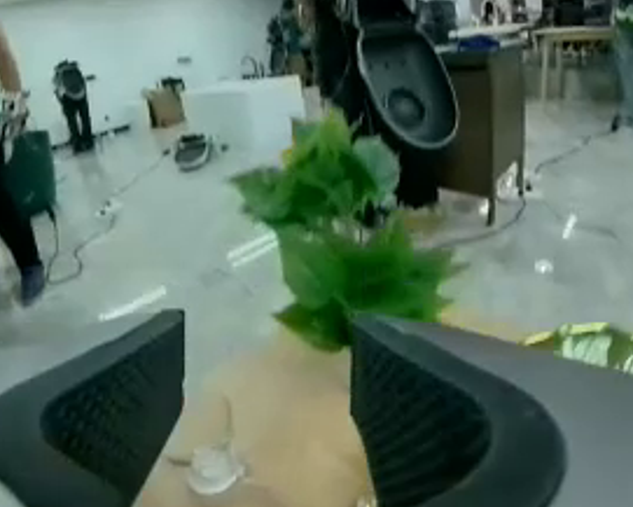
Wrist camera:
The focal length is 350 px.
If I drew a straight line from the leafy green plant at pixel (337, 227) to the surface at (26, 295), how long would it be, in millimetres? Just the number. 1727
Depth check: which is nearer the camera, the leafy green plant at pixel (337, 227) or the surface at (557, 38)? leafy green plant at pixel (337, 227)
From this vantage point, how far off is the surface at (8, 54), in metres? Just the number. 0.894
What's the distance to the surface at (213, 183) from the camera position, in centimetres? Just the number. 246.3
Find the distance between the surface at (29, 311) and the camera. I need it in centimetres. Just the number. 131.3
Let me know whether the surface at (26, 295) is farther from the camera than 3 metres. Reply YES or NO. NO.
